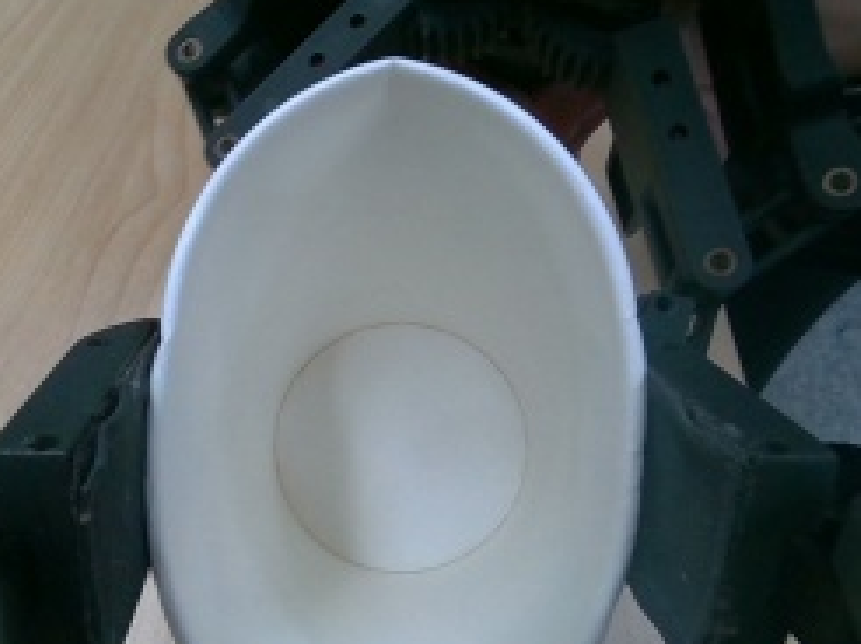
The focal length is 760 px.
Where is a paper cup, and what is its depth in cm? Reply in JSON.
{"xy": [397, 414], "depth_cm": 11.8}
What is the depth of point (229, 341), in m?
0.100
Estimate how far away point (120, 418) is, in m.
0.082
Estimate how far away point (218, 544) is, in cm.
9.7
